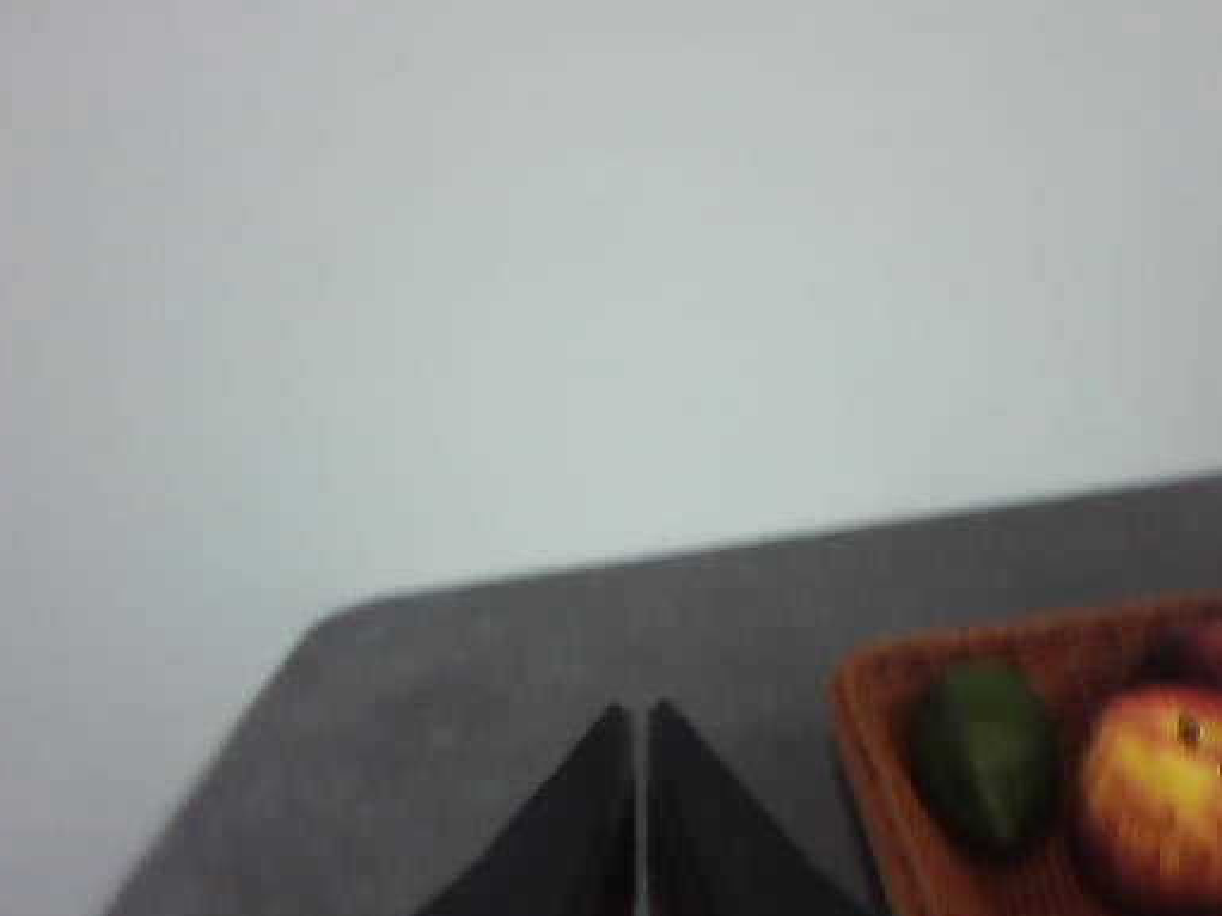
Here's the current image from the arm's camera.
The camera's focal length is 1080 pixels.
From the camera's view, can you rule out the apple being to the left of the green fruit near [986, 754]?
yes
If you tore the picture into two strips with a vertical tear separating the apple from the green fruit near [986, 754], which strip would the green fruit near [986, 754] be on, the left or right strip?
left
